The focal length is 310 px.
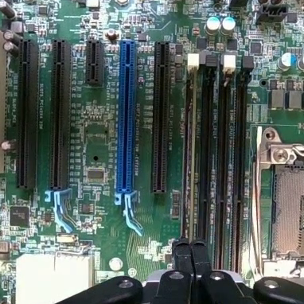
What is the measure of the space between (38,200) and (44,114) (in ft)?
0.18

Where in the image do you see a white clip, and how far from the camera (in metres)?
(192, 60), 0.176 metres

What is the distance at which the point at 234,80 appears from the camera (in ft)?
0.62

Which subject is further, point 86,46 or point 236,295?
point 86,46

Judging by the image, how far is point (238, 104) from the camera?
187mm

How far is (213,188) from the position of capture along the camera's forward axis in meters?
0.19

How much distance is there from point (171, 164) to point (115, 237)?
5.7 cm

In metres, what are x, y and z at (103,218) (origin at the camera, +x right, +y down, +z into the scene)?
(-0.030, 0.041, 0.194)

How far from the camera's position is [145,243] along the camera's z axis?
0.19m

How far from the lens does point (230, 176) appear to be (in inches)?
7.41

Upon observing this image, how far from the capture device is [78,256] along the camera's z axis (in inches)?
7.52

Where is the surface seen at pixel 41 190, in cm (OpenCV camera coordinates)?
(-6.9, 2.4, 19.7)

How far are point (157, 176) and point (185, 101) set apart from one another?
49mm

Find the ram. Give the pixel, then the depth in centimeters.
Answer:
(188, 151), 19.0 centimeters

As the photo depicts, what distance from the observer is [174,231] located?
0.629 ft

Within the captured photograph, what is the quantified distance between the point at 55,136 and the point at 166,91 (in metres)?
0.07

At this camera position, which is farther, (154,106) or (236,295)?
(154,106)

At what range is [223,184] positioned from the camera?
188 millimetres
